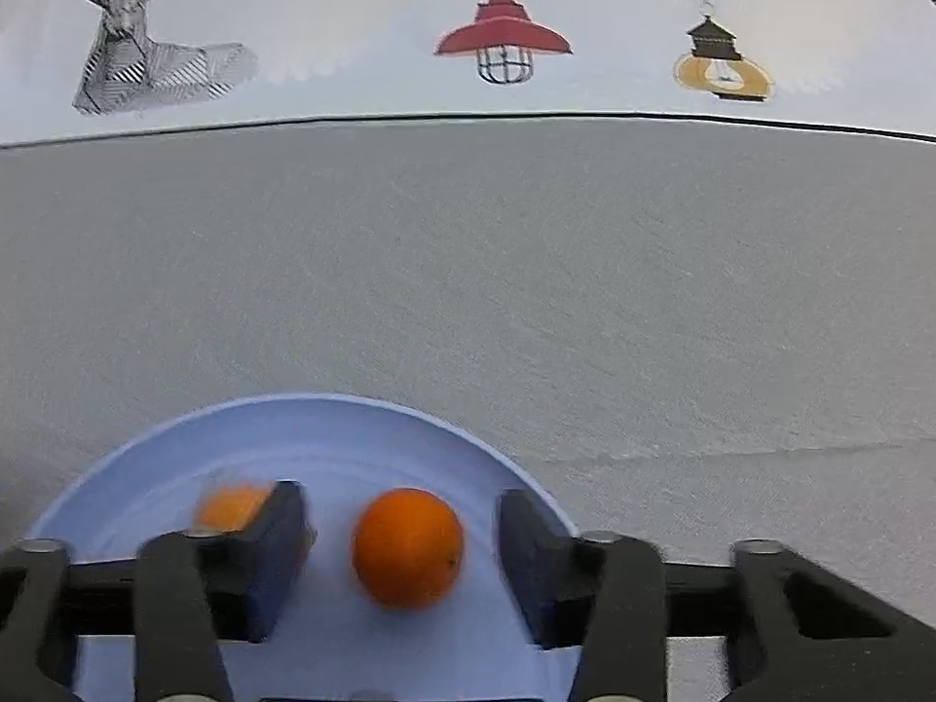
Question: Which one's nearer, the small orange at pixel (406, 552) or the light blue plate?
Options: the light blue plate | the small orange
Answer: the small orange

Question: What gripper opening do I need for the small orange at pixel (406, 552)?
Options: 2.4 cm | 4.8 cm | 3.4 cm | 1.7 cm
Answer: 3.4 cm

